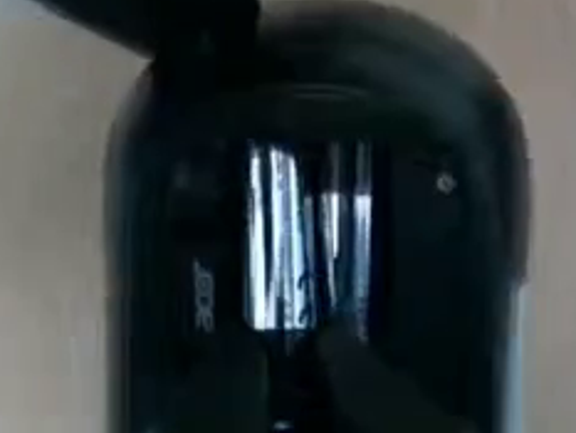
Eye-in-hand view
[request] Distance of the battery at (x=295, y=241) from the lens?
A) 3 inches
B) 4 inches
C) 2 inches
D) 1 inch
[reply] B
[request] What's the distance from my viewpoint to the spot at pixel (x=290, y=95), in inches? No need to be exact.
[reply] 4 inches.
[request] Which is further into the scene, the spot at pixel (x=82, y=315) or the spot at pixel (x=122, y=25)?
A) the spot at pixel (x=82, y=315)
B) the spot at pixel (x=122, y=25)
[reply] A
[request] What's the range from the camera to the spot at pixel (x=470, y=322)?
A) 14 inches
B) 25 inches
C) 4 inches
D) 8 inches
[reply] C
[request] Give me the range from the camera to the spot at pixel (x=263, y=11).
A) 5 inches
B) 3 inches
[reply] A
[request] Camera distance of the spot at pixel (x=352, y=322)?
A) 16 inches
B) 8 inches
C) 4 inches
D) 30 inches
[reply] C
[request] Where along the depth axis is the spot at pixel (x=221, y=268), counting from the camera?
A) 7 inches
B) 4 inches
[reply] B
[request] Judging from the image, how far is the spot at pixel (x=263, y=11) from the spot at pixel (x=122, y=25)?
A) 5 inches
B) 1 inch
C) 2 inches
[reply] B
